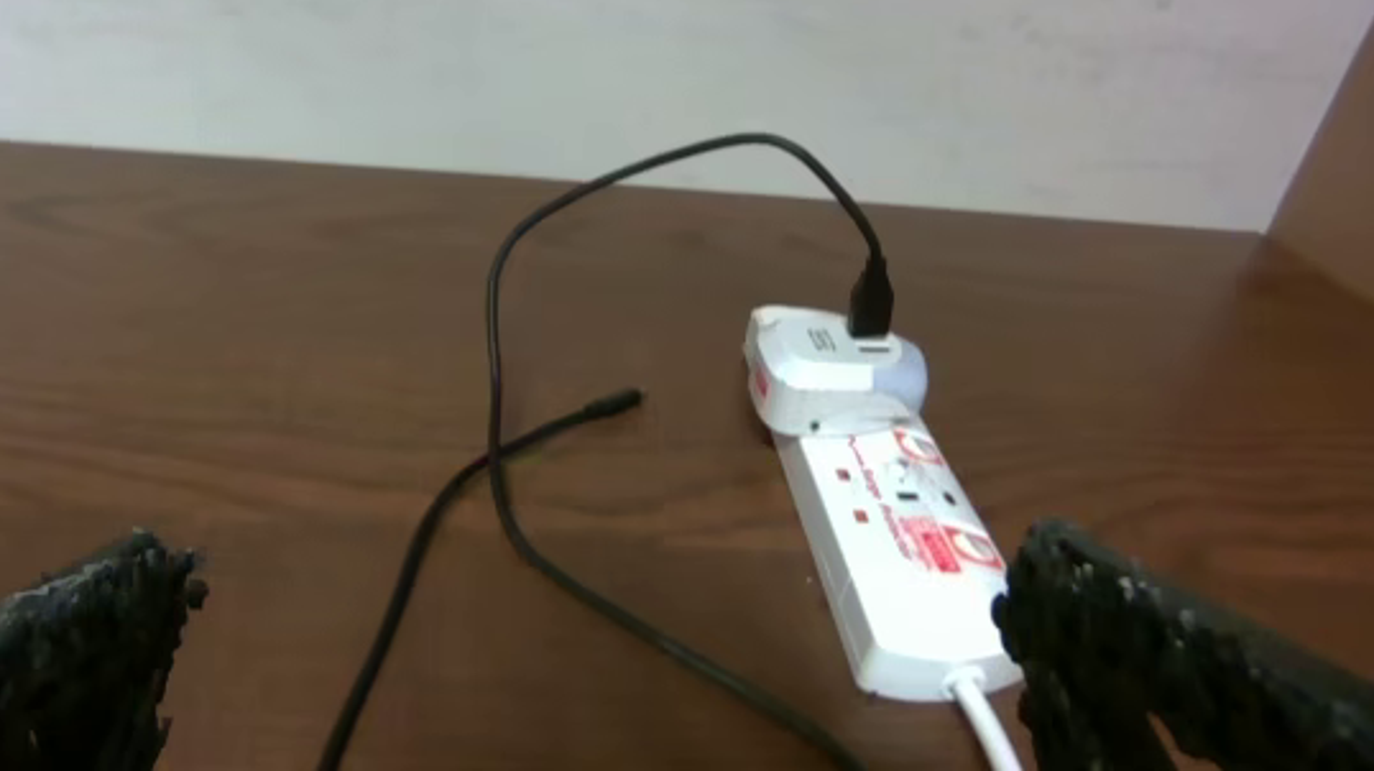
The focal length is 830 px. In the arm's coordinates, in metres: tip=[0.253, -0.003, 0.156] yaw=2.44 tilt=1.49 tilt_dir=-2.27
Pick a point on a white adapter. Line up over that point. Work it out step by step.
White adapter: at (907, 562)
Going straight down, the gripper lands: below the image
Error right in the image ≈ 0.123 m
Error up in the image ≈ 0.144 m
Image right, in the arm's axes = (cos(yaw), sin(yaw)) = (cos(2.44), sin(2.44)) = (-0.764, 0.645)
Image up, in the arm's axes = (-sin(yaw), cos(yaw)) = (-0.645, -0.764)
Move = error right × image right + error up × image up = 0.123 × (-0.764, 0.645) + 0.144 × (-0.645, -0.764) = (-0.187, -0.031) m
New position = tip + move = (0.253, -0.003) + (-0.187, -0.031) = (0.066, -0.034) m
Distance to move = √((-0.187)² + (-0.031)²) = 0.190 m
Lined up before moving (within 0.02 m)? 0.190 ≥ 0.02, so no
